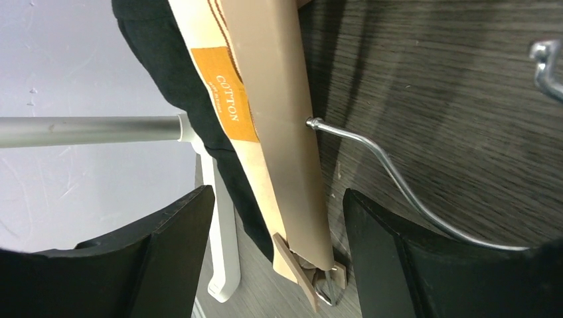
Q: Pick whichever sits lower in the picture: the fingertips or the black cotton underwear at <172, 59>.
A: the fingertips
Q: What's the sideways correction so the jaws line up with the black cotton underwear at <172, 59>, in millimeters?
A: left 54
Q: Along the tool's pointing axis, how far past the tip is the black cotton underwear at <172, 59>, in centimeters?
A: 5.3
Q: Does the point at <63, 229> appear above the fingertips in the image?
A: no
